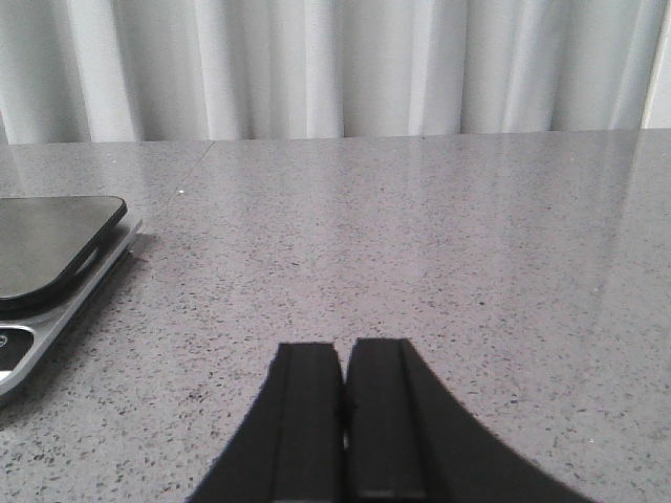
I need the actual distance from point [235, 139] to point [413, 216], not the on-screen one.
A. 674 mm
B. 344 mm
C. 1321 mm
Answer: B. 344 mm
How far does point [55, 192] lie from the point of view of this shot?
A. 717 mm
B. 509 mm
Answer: B. 509 mm
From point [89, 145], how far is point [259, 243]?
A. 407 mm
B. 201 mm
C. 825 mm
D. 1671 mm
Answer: A. 407 mm
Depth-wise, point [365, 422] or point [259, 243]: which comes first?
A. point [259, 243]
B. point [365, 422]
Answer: B. point [365, 422]
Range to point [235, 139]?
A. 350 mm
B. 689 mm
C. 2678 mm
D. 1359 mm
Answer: B. 689 mm
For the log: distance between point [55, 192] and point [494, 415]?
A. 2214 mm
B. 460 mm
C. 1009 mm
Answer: B. 460 mm
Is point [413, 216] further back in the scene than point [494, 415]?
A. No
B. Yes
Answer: B. Yes
